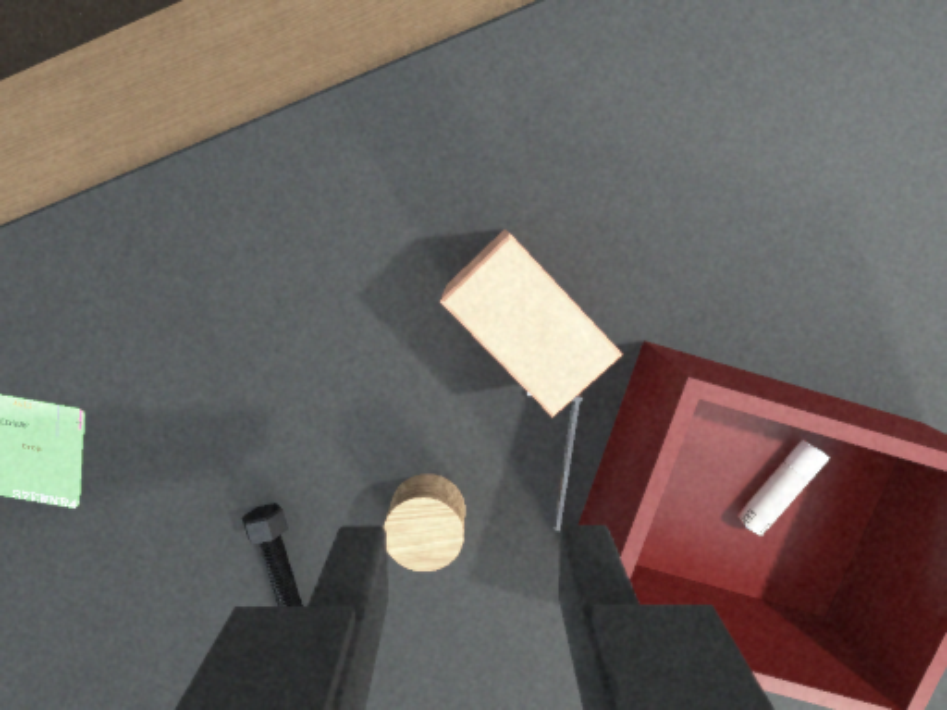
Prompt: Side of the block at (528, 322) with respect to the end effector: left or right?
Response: Right.

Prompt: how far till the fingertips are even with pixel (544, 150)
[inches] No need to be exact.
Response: 7in.

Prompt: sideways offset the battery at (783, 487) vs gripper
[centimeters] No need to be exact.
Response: Right: 15cm.

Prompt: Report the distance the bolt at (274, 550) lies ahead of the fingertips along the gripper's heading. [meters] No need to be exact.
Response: 0.16m.

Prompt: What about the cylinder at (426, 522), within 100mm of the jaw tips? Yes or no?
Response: No.

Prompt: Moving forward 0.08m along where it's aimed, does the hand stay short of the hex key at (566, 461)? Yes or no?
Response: Yes.

